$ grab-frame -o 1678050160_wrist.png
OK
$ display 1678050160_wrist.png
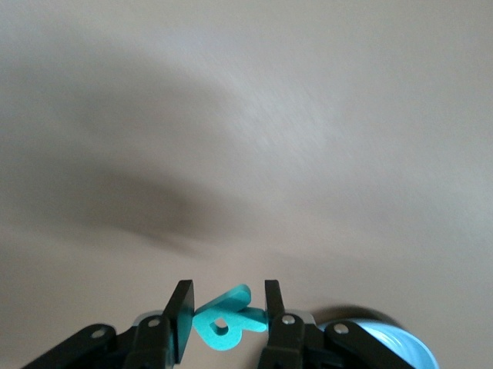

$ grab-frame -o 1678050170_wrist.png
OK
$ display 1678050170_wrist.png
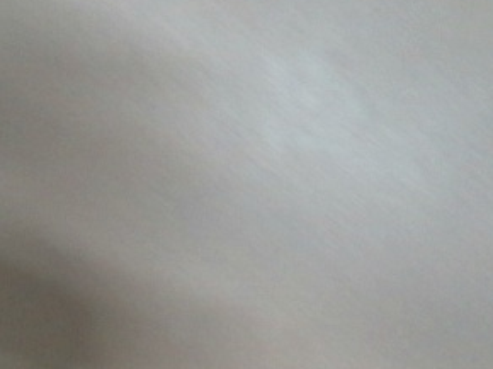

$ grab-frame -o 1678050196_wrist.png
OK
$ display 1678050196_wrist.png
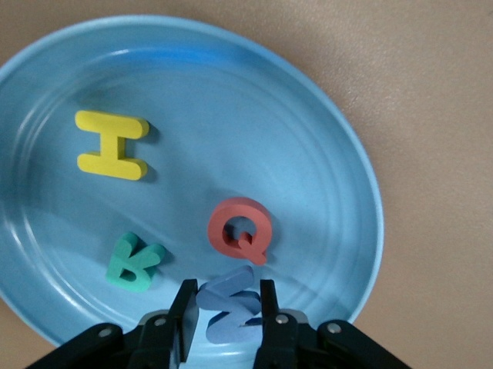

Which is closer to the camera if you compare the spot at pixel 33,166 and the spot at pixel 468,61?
spot at pixel 468,61

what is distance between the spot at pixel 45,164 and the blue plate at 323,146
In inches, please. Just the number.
5.3

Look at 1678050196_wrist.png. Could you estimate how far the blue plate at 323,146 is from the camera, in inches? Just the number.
5.2

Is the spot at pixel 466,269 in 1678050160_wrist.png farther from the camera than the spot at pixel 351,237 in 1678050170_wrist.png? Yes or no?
yes

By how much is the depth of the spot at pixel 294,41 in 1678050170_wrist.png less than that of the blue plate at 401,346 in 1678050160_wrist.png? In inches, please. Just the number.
3.2

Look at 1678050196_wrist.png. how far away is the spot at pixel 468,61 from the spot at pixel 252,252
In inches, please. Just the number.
5.1

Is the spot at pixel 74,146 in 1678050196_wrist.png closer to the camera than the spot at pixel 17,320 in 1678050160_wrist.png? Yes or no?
yes

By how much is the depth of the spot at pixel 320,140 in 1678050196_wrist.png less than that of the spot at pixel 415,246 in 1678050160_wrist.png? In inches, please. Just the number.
5.9

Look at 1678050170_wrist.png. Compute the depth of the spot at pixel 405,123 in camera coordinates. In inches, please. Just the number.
9.0

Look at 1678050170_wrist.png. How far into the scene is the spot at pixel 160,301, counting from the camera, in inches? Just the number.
8.9

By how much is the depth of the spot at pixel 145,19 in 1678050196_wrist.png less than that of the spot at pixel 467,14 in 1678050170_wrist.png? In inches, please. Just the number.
4.9

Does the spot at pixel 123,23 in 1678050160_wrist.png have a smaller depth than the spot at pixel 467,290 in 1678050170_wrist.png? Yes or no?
yes

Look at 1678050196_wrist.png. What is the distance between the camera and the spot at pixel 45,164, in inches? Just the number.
5.8

